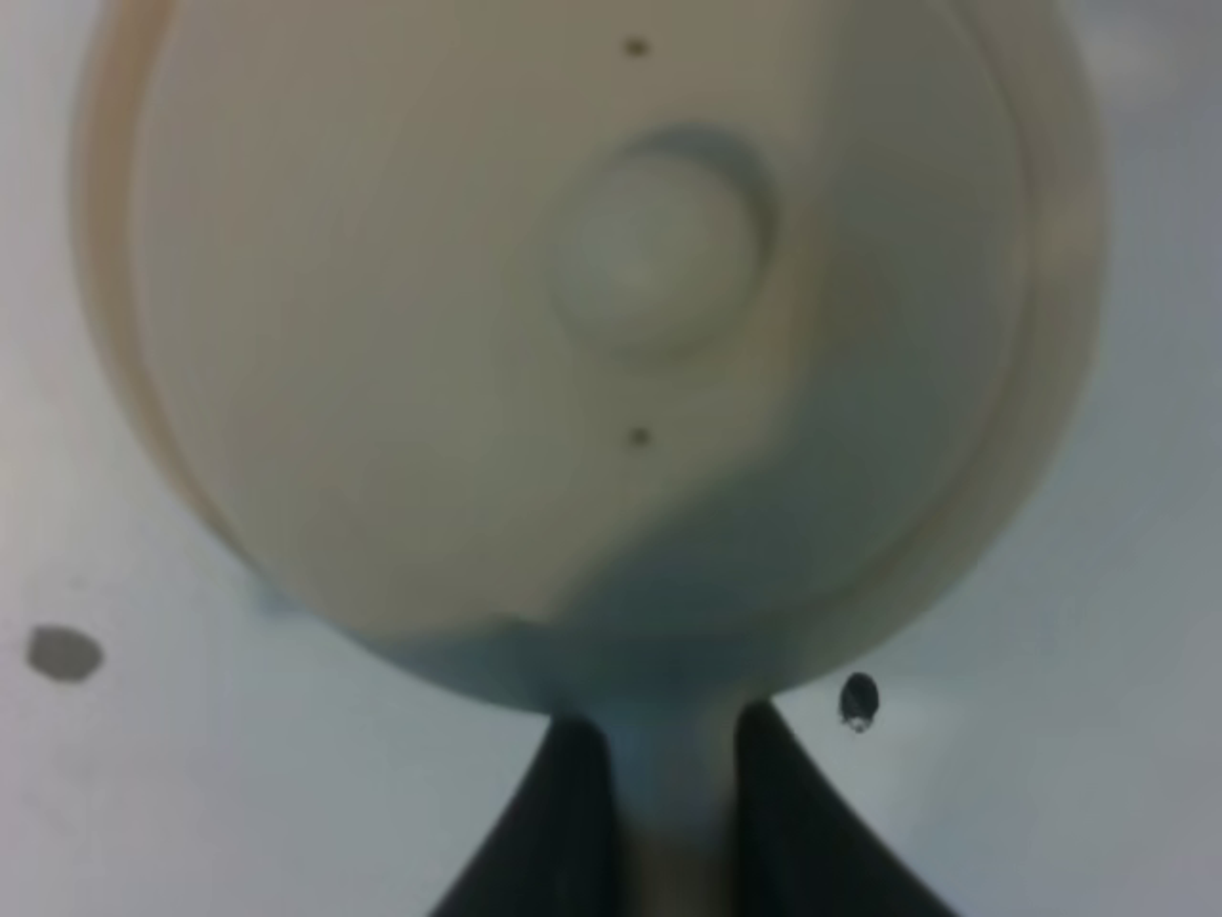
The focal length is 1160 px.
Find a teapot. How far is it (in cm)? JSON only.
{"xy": [573, 383], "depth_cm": 15.4}
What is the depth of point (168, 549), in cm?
15.7
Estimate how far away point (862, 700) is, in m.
0.185
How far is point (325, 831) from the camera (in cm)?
17.4
